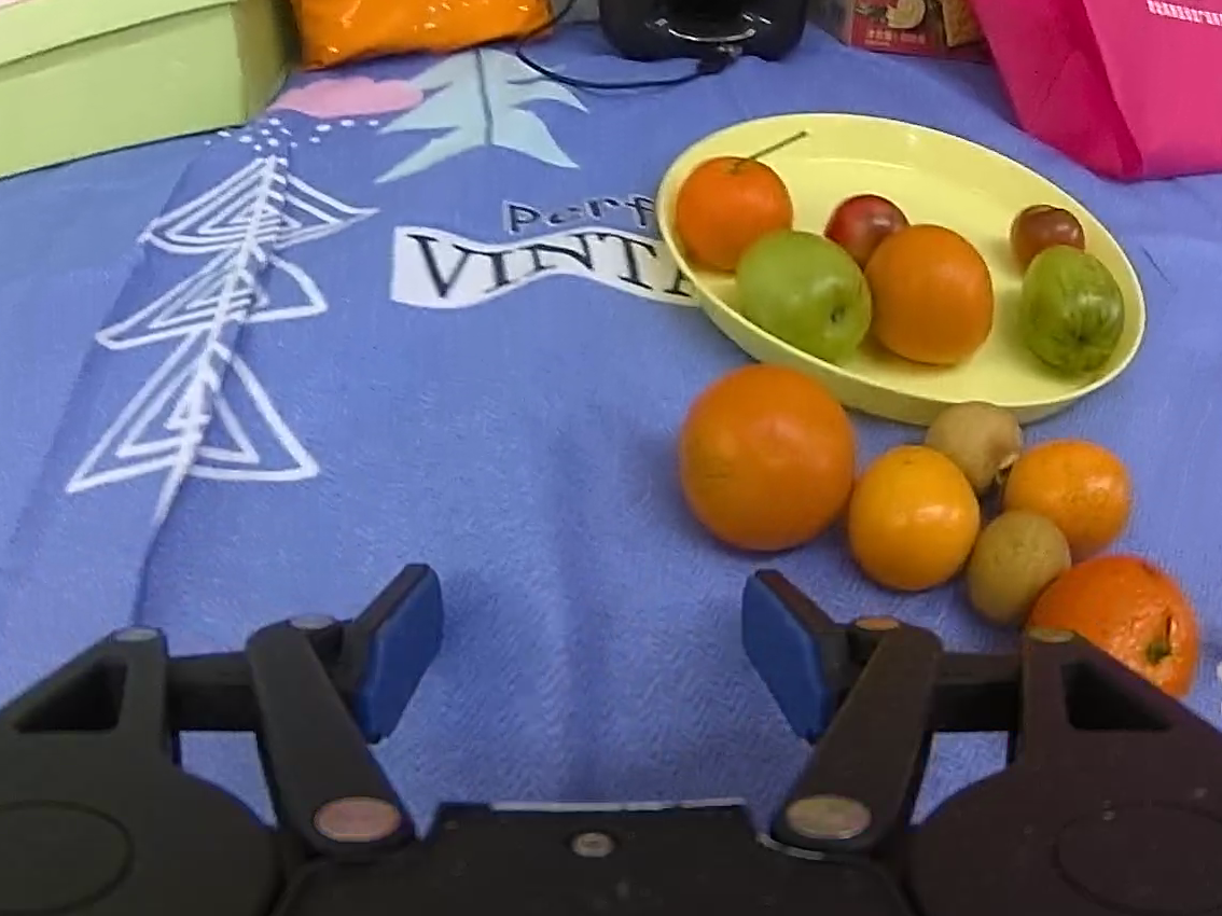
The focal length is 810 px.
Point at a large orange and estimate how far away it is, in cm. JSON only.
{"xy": [765, 440], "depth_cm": 17.8}
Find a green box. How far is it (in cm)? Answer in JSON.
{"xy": [179, 45], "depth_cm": 34.9}
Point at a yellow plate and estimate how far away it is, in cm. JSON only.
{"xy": [939, 177], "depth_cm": 33.6}
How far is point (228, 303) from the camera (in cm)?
26.5
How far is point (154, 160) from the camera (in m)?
0.365
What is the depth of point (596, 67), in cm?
42.8
